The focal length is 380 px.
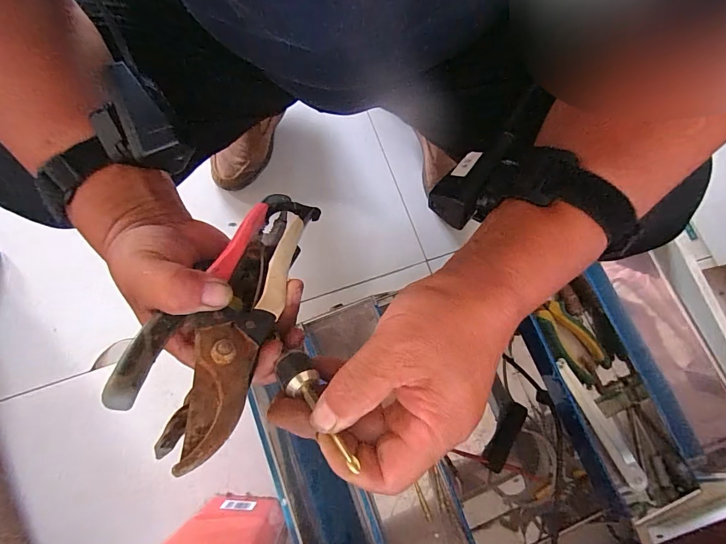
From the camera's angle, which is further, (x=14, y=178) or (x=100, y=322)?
(x=100, y=322)

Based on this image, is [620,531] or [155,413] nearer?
[620,531]

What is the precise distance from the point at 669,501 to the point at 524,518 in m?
0.179

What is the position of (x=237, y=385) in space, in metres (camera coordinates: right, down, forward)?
(-0.064, 0.058, 0.195)

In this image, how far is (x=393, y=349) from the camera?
18.2 centimetres

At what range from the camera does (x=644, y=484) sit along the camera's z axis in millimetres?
448

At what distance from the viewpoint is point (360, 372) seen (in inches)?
7.25

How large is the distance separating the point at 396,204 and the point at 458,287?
1.622 ft

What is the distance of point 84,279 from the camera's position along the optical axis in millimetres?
629

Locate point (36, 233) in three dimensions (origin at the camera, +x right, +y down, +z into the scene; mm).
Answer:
(-546, -65, 640)

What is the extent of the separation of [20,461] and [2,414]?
7.4cm

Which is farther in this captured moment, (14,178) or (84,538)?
(84,538)

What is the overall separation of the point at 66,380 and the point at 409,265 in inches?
22.23

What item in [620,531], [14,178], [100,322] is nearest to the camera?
[14,178]

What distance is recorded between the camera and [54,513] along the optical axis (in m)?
0.540

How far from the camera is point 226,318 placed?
21.8cm

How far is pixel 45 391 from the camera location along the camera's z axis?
579 millimetres

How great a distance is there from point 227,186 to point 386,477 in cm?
57.3

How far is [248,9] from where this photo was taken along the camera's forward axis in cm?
35.4

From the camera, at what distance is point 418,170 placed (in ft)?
2.224

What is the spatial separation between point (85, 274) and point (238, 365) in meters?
0.582

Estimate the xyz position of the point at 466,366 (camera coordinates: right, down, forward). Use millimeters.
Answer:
(49, 45, 180)

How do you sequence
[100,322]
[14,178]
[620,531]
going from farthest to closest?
1. [100,322]
2. [620,531]
3. [14,178]
